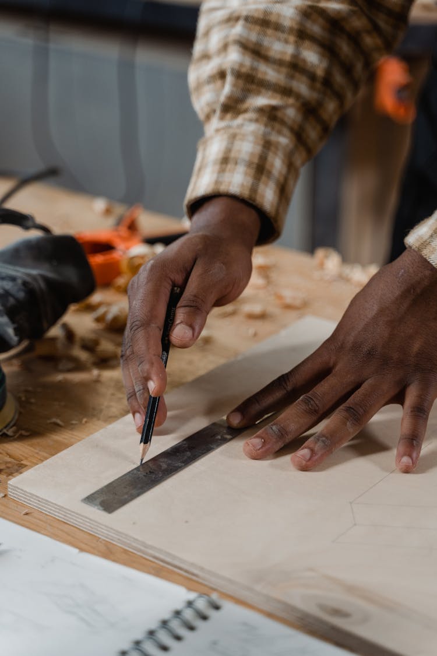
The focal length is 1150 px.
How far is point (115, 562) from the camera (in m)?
0.70
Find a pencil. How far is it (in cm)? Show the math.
Position in the image: (164, 358)
Edges: (141, 463), (176, 287)
Span in pixels = sqrt((176 - 141)^2 + (463 - 287)^2) = 179 px
Physical span: about 12.5 cm
Depth = focal length * physical span / span in pixels = 1150 * 12.5 / 179 = 80.3 cm
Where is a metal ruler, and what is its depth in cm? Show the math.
Position in the image: (162, 466)
Edges: (92, 505), (246, 428)
Span in pixels = sqrt((246 - 92)^2 + (505 - 428)^2) = 172 px
Physical span: about 11.5 cm
Depth = focal length * physical span / span in pixels = 1150 * 11.5 / 172 = 76.9 cm
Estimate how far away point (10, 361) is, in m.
0.94
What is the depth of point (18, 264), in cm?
92.3
